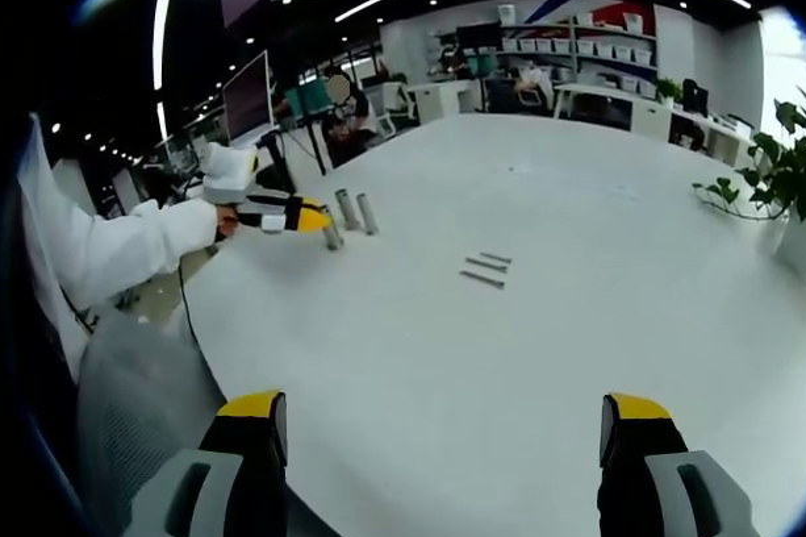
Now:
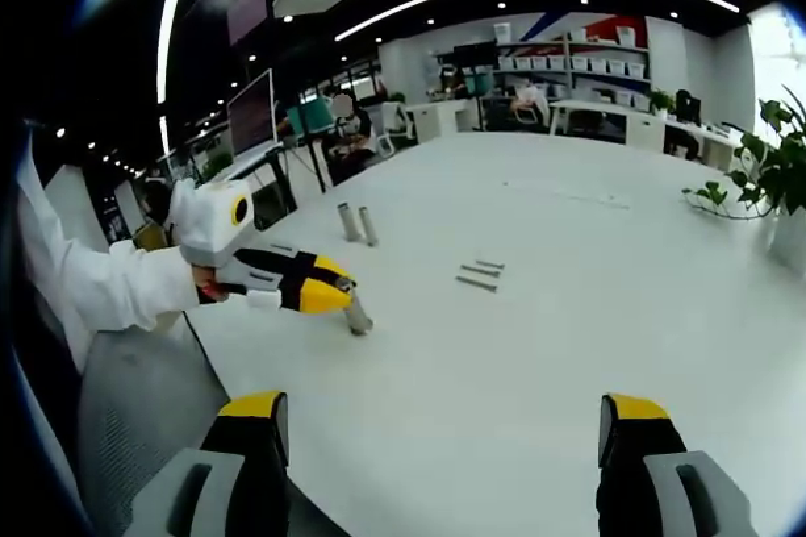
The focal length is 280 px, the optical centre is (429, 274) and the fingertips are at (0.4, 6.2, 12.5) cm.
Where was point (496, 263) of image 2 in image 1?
[502, 257]
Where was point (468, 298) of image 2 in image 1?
[472, 293]
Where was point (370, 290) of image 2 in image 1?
[369, 282]
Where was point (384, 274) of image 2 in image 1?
[384, 265]
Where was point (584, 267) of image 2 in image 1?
[593, 264]
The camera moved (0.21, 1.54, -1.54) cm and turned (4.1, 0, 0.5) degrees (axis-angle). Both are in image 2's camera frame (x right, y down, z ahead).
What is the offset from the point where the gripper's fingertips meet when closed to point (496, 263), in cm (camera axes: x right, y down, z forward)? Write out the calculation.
In image 1: (502, 257)
Lens distortion: small
Corrected for the turn = (502, 257) rotated by (-4.1, 0, -0.5) degrees = (502, 276)
Shift in y = 276 − 263 = 13 px
Pixels from centre = 276 − 274 = 2 px
Depth = (focal length × move down − pixels from centre × move ahead) / shift = (280 × 1.54 − 2 × (-1.54)) / 13 = (431.2 − (-3.08)) / 13 = 434.28 / 13 = 33.4 cm
Right of the camera ≈ 8.2 cm
Down from the camera ≈ -1.3 cm
From the fingertips = (right, down, depth) − fingertips = (8.2, -1.3, 33.4) − (0.4, 6.2, 12.5) = (7.8, -7.5, 20.9) cm
If I closed now, would that point be between the fingertips? no
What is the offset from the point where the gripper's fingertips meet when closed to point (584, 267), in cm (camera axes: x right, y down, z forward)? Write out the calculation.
In image 1: (593, 264)
Lens distortion: too large to triangulate
Estimated depth ≈ 30.5 cm
Right of the camera ≈ 19.0 cm
Down from the camera ≈ -0.8 cm
From the fingertips = (right, down, depth) − fingertips = (19.0, -0.8, 30.5) − (0.4, 6.2, 12.5) = (18.6, -7.0, 18.0) cm
If I closed now, would that point be between the fingertips? no
